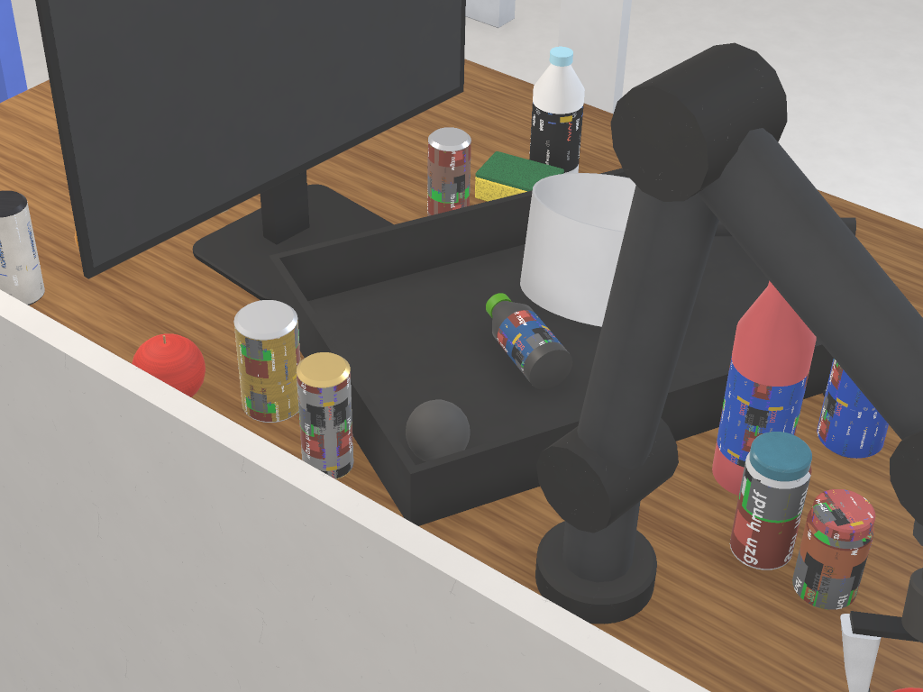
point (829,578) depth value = 1.34 m
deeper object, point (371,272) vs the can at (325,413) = point (371,272)
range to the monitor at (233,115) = 1.64 m
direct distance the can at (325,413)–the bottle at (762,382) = 0.43 m
